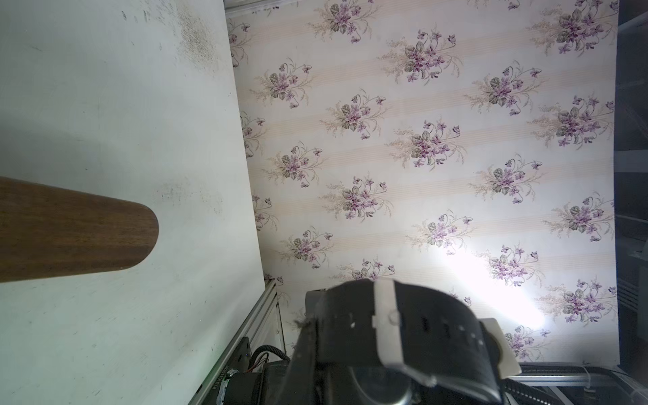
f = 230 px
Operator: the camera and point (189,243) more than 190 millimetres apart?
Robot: Yes
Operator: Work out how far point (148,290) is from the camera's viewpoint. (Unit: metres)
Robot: Looks like 0.277 metres.
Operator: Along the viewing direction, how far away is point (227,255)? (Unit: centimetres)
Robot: Roughly 46.0 centimetres.
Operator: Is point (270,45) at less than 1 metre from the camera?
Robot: Yes
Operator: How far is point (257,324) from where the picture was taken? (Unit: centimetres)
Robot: Close to 55.6 centimetres.
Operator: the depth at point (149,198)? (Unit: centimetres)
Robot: Depth: 29.0 centimetres.
